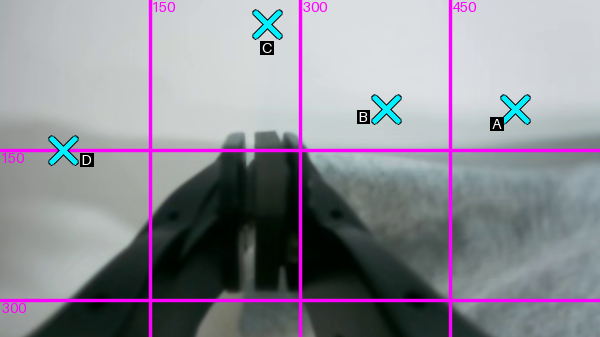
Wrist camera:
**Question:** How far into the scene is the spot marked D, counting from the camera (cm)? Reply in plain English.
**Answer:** Seen from the camera, the spot marked D lies at a depth of 19.8 cm.

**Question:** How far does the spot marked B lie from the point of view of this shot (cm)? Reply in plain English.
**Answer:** The range from the camera to the spot marked B is 20.0 cm.

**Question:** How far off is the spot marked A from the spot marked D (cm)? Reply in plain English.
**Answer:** The segment joining the spot marked D and the spot marked A has a length of 24.2 cm.

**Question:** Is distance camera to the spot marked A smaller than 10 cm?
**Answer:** no

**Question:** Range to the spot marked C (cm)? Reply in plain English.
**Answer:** The distance between the lens and the spot marked C is 20.2 cm.

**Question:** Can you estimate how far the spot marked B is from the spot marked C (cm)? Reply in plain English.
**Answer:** The distance separating the spot marked C and the spot marked B is roughly 7.8 cm.

